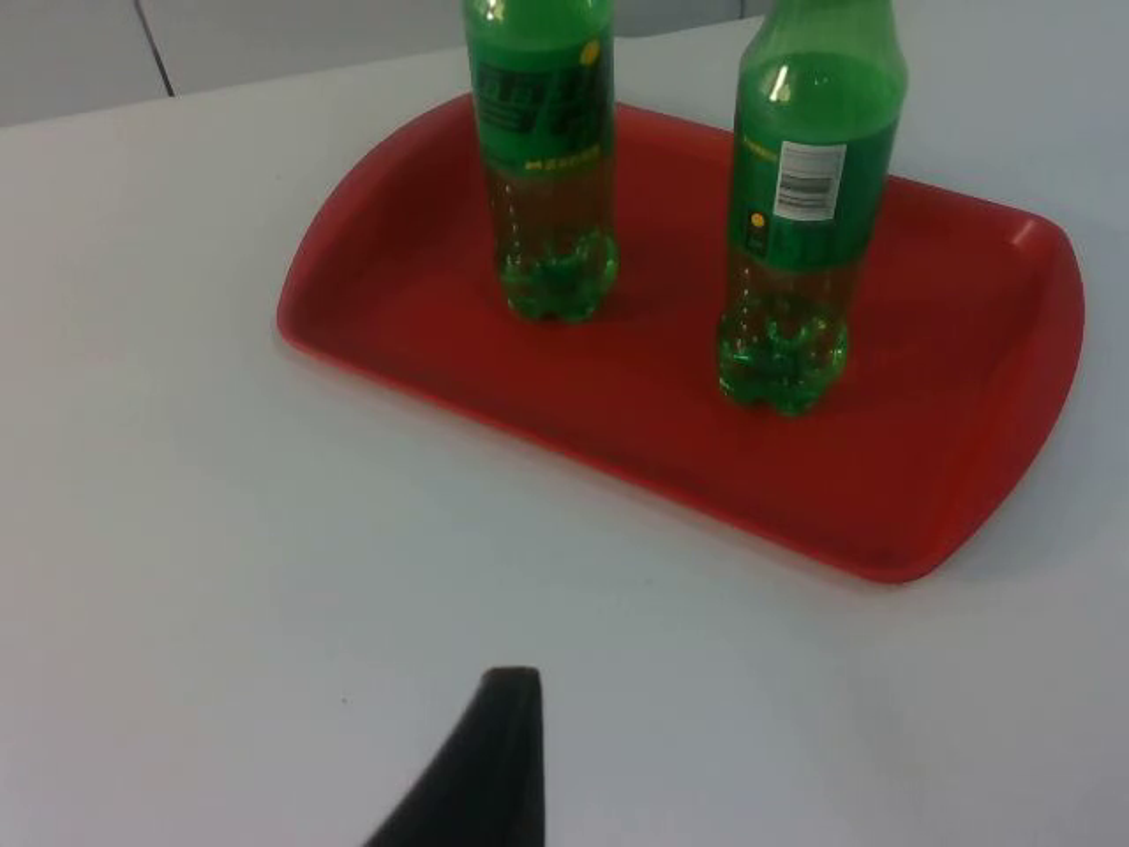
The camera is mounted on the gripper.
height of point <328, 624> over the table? 0.0 cm.
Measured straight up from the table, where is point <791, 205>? 12.6 cm.
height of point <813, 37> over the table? 18.5 cm.
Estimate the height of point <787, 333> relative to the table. 5.3 cm.
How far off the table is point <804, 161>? 14.8 cm.
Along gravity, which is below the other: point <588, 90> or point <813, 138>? Point <588, 90>.
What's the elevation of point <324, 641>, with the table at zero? 0.0 cm.
